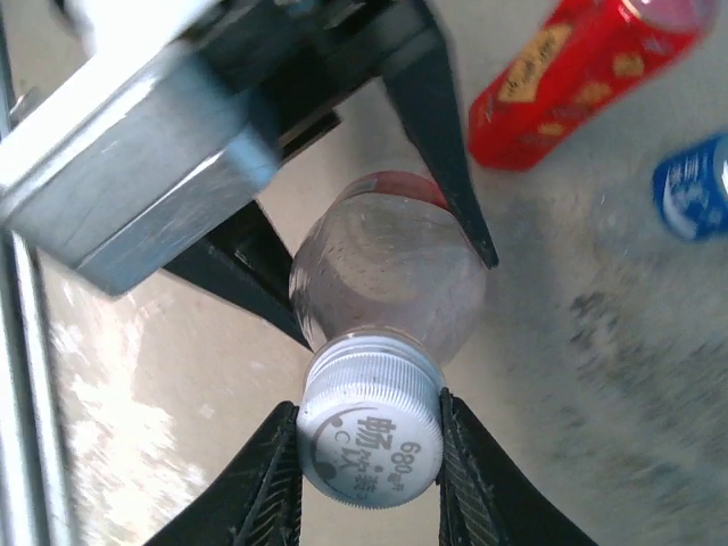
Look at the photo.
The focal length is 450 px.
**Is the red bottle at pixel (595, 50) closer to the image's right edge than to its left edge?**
Yes

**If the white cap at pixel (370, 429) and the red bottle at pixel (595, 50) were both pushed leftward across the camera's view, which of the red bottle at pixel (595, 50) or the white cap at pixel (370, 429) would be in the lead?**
The white cap

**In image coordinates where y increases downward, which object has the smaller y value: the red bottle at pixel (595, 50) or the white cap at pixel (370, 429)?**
The red bottle

